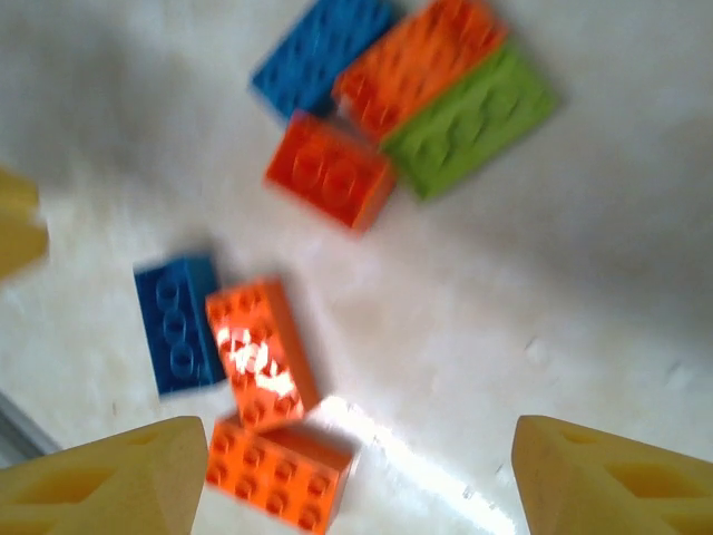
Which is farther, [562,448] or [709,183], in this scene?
[709,183]

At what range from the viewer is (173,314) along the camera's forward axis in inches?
8.13

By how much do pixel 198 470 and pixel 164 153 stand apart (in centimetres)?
18.8

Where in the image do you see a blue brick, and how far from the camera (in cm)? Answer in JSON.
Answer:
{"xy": [176, 323], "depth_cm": 20.8}

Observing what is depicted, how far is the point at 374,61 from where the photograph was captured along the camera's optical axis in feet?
0.582

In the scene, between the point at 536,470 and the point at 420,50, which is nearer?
the point at 536,470

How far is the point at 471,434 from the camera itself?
0.187 meters

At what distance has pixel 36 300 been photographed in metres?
0.259

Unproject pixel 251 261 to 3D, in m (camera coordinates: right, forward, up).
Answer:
(-0.052, 0.217, 0.005)

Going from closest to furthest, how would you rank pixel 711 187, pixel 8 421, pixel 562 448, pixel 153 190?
1. pixel 562 448
2. pixel 711 187
3. pixel 153 190
4. pixel 8 421

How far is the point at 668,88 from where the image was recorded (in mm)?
164

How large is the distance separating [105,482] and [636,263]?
0.183 m

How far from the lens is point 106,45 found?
0.791 feet

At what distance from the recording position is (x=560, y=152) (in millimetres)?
176

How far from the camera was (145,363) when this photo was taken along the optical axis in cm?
23.7

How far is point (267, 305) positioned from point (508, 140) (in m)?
0.121

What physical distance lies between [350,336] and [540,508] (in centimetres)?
12.8

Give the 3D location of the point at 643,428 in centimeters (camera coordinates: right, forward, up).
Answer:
(11.1, 16.8, -6.1)
